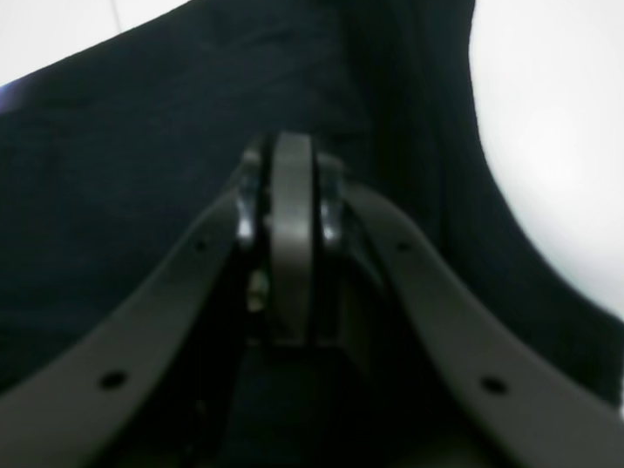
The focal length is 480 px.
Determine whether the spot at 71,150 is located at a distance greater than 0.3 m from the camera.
No.
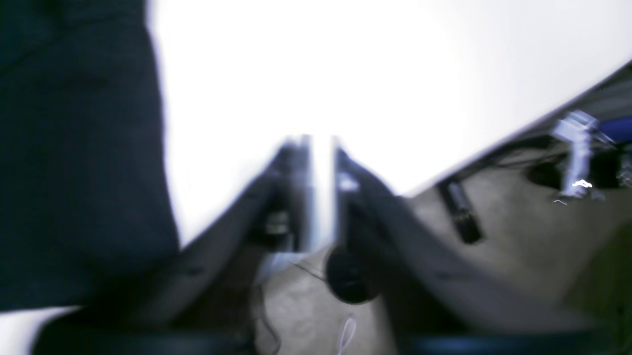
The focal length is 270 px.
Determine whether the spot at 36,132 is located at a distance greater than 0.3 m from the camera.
No.
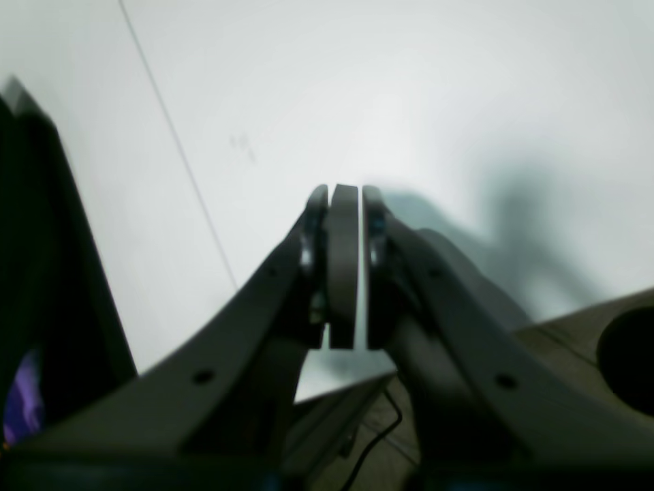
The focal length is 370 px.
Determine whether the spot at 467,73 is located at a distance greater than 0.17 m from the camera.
No.
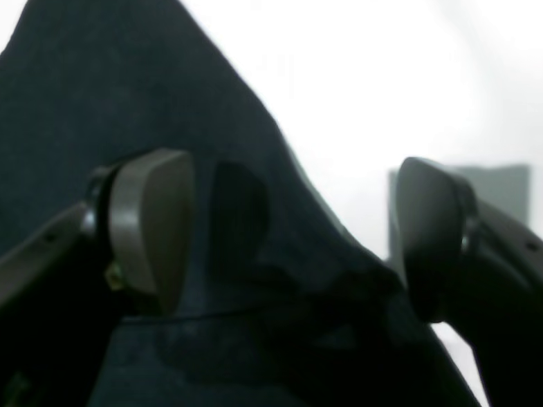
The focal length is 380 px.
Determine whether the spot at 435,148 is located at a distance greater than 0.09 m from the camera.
Yes.
